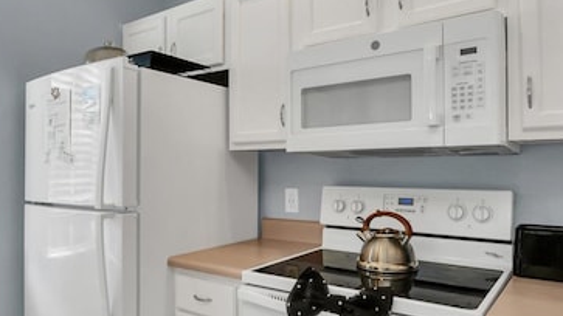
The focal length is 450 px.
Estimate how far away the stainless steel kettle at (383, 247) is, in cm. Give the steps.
Endpoints: (393, 211), (393, 294)
Actual size ~ 30.2 cm
Size in the image = 294 - 211 = 83 px
Depth = focal length * actual size / size in the image = 450 * 30.2 / 83 = 163.7 cm
